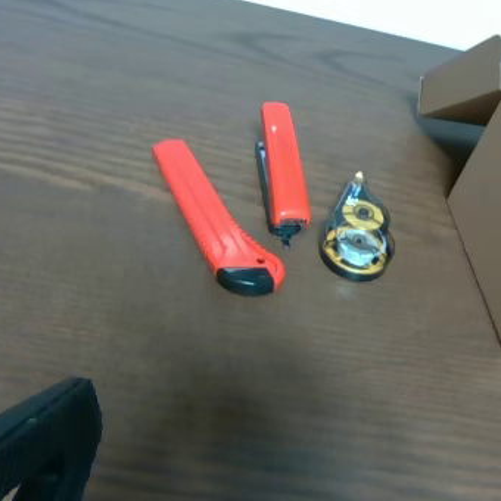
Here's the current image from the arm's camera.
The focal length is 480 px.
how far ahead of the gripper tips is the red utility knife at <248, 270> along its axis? 15.9 centimetres
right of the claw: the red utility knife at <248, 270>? no
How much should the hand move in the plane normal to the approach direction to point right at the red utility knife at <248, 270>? 3.7 centimetres to the left and 6.1 centimetres down
